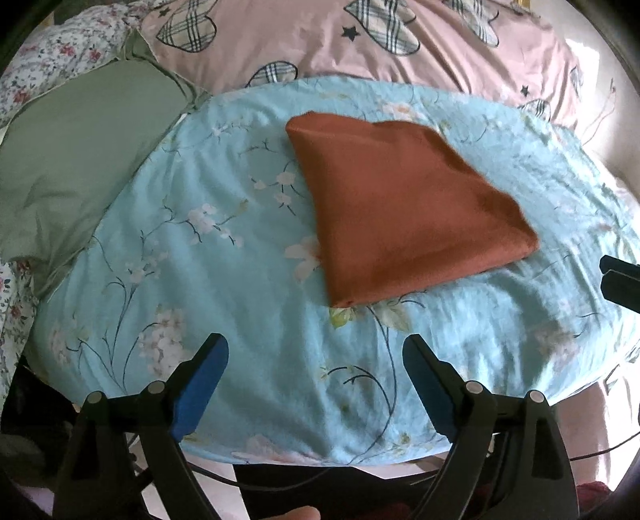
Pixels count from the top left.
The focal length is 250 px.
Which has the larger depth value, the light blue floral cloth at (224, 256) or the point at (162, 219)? point at (162, 219)
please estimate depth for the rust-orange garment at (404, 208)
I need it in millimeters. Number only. 234
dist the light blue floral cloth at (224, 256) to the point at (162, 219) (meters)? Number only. 0.13
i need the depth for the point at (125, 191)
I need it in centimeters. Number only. 33
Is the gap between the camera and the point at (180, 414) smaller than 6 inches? Yep.
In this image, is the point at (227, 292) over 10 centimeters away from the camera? Yep.
